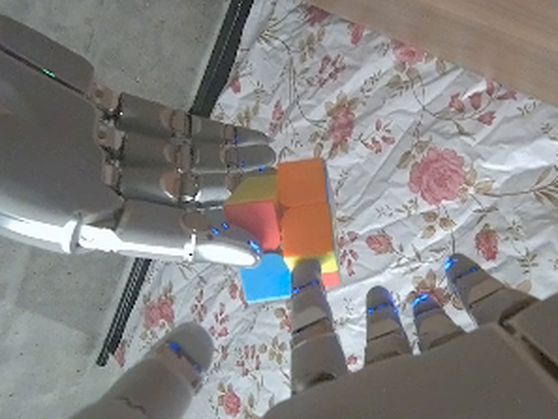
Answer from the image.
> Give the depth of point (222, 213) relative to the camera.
Roughly 21.1 cm from the viewpoint.
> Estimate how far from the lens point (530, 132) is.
It's roughly 51.8 cm from the lens.
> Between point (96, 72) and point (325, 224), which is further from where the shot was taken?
point (96, 72)
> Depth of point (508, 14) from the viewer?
That's 36.0 cm.
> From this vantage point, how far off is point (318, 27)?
76.8 cm or so.
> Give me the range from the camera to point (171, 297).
Looks like 98.2 cm.
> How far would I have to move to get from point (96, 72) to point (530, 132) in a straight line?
It comes to 73.5 cm.
